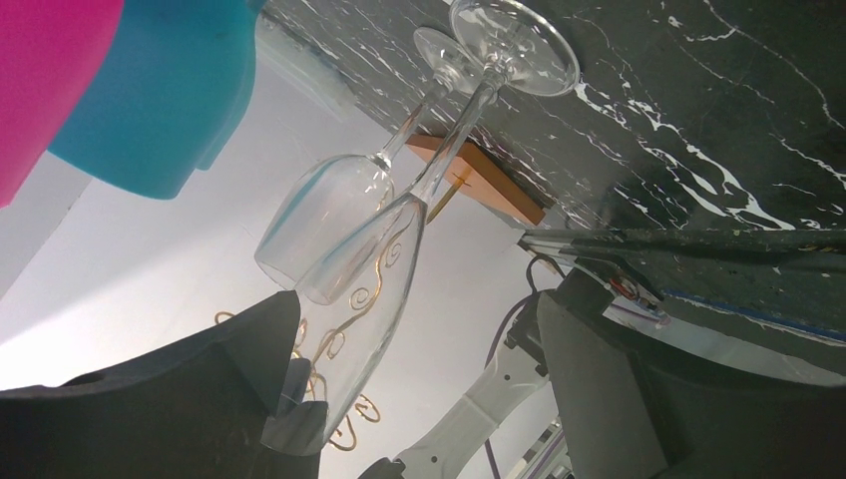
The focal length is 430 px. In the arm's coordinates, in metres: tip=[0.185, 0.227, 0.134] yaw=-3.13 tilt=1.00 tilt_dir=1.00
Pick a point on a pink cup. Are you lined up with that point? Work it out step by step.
Pink cup: at (57, 32)
Going straight down, the gripper lands at: (631, 21)
Error right in the image ≈ -0.110 m
Error up in the image ≈ 0.038 m (measured parallel to the ground, though from here the point appears below the landing spot)
Image right, in the arm's axes = (cos(yaw), sin(yaw)) = (cos(-3.13), sin(-3.13)) = (-1.000, -0.012)
Image up, in the arm's axes = (-sin(yaw), cos(yaw)) = (0.012, -1.000)
Move = error right * image right + error up * image up = -0.110 * (-1.000, -0.012) + 0.038 * (0.012, -1.000) = (0.110, -0.037) m
Target = tip + move = (0.185, 0.227) + (0.110, -0.037) = (0.295, 0.190) m
Length of the move = sqrt(0.110^2 + (-0.037)^2) = 0.116 m
Lined up (within 0.02 m)? 0.116 >= 0.02, so no
